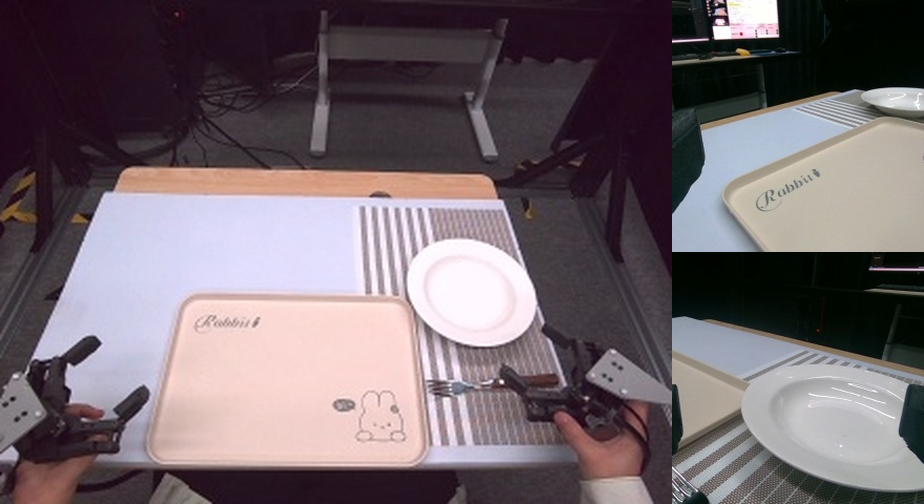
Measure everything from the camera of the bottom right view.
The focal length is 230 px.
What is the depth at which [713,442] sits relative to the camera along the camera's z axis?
0.717 feet

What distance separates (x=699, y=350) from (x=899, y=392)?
0.375 meters

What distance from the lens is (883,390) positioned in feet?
0.948

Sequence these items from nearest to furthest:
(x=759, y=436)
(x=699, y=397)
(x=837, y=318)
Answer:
1. (x=759, y=436)
2. (x=699, y=397)
3. (x=837, y=318)

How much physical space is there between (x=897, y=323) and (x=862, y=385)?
60.15 inches

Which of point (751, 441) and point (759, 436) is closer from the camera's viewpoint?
point (759, 436)

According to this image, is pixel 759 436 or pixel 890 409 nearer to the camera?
pixel 759 436

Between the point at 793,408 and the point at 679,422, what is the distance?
0.644ft

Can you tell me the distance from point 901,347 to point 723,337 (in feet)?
4.367

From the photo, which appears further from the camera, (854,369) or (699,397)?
(854,369)

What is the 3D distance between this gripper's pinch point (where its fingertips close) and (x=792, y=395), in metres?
0.172

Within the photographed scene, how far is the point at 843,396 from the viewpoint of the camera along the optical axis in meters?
0.300

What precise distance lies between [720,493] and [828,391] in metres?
0.183

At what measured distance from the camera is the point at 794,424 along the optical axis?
0.245m

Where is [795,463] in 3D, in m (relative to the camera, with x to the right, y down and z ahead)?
(-0.002, 0.060, 0.161)

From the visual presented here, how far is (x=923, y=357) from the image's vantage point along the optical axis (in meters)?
1.517

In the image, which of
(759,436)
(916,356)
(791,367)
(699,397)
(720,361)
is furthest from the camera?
(916,356)

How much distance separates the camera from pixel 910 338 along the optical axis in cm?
164.3

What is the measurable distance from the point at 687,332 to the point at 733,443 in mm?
464

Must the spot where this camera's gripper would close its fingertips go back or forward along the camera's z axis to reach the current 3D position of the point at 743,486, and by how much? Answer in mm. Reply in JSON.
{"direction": "forward", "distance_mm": 65}

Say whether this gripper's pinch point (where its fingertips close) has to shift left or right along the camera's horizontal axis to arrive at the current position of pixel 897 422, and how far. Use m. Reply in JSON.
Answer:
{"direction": "right", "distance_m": 0.110}

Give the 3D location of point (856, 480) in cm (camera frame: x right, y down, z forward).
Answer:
(3.7, 6.7, 15.4)

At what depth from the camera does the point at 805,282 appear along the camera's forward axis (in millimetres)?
1546

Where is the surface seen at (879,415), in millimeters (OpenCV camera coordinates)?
(90, 42, 269)

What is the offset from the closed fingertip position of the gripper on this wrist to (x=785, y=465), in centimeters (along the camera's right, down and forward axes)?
(-0.6, 7.2, 9.1)

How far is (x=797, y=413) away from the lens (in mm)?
265

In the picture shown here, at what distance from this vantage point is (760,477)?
0.189 meters
